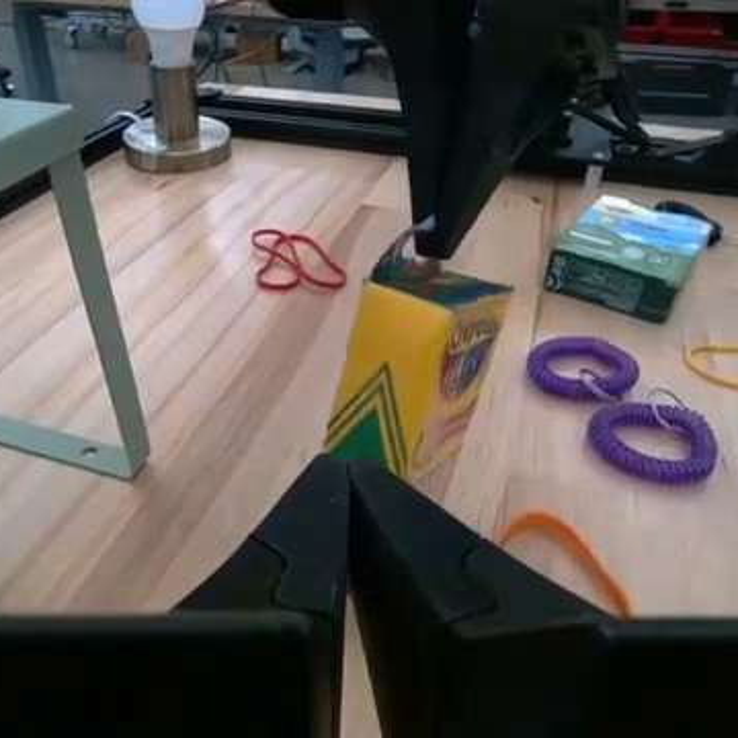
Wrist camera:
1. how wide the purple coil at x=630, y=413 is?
I'd estimate 5.3 cm.
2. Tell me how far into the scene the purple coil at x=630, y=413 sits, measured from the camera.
It's about 30.7 cm away.
